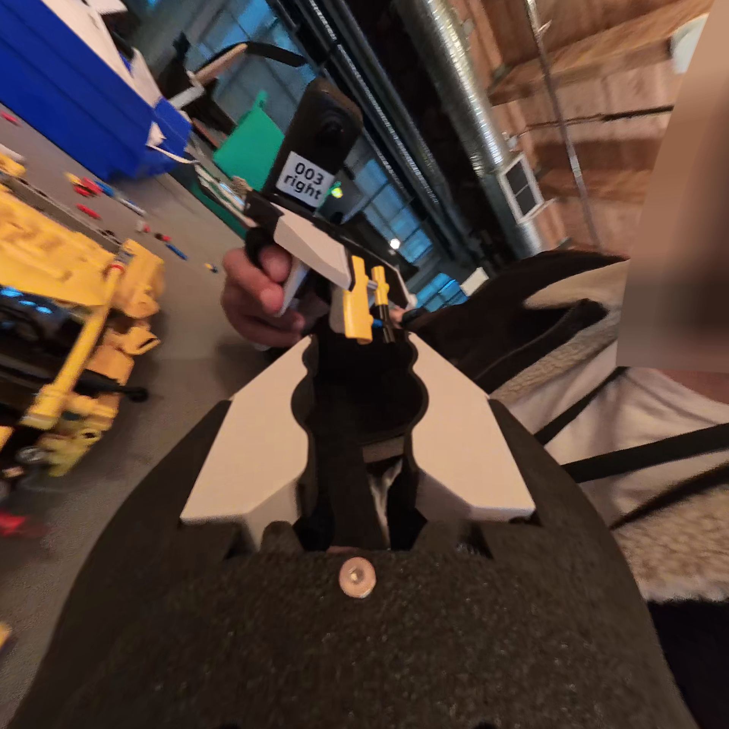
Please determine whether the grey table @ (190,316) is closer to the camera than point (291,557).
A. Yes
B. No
B.
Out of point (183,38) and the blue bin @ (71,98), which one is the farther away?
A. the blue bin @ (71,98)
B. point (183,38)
B.
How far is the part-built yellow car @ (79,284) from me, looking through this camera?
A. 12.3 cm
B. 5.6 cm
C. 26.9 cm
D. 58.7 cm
A.
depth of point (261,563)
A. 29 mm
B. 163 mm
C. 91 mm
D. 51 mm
D.
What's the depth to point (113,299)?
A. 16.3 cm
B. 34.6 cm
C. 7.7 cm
A.
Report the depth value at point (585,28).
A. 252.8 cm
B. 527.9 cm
A.
